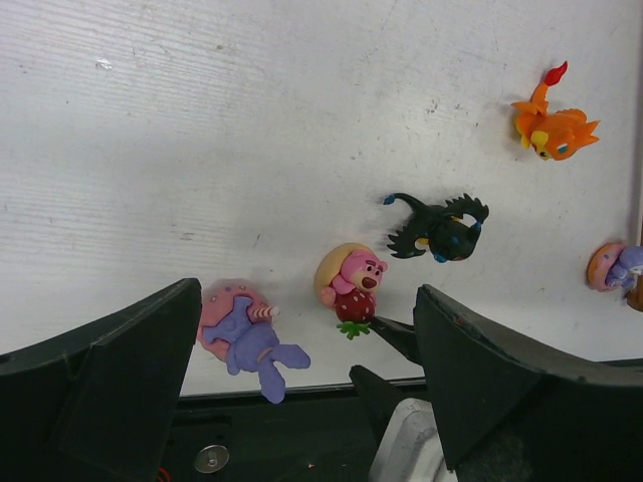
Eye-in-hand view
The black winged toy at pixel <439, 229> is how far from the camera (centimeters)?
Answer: 32.0
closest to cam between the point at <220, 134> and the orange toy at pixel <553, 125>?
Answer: point at <220, 134>
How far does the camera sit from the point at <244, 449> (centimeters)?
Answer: 36.3
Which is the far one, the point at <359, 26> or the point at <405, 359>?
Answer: point at <405, 359>
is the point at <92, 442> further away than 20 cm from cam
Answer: no
